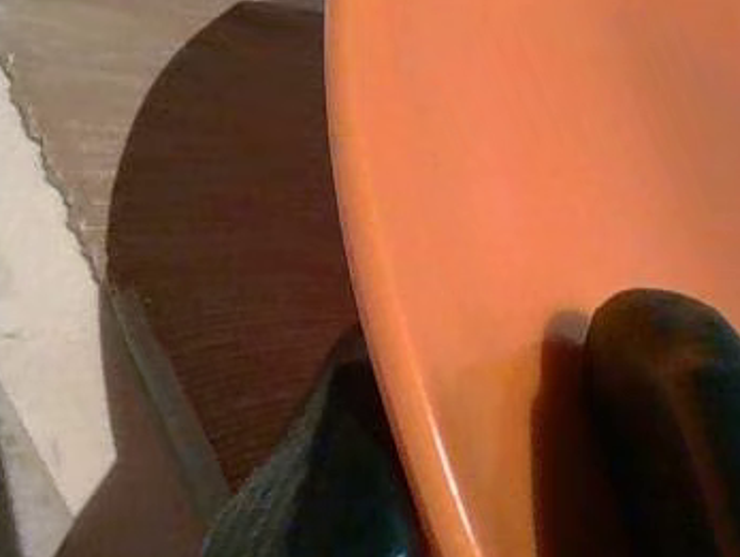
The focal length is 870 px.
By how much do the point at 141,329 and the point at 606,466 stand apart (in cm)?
6.5

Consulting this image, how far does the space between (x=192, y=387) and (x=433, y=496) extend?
57mm

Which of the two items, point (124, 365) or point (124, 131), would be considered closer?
point (124, 365)

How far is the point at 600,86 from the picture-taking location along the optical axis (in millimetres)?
155

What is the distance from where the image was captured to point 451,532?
0.065m

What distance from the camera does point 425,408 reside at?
0.069m

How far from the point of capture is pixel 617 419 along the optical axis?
3.26 inches

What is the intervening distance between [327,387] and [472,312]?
2.0 centimetres

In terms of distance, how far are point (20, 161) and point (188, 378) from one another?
0.044m

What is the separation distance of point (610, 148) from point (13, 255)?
95 mm

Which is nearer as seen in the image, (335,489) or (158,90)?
(335,489)

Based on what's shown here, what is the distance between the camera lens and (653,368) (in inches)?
3.17

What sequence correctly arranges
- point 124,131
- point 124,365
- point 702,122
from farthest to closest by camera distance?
point 702,122 → point 124,131 → point 124,365

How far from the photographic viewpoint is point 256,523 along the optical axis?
6.5cm

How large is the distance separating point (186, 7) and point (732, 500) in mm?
164

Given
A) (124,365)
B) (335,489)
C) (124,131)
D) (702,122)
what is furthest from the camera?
(702,122)

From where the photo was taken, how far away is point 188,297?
0.126 meters

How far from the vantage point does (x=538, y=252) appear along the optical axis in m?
0.112

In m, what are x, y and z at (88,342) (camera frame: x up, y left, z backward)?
(-0.008, 0.036, -0.115)

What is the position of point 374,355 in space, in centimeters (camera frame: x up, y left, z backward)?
(-0.6, 0.0, -7.1)

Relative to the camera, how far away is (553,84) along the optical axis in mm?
141

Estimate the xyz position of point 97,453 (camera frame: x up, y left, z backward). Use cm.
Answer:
(-2.0, 3.2, -10.5)

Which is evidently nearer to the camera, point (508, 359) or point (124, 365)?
point (508, 359)
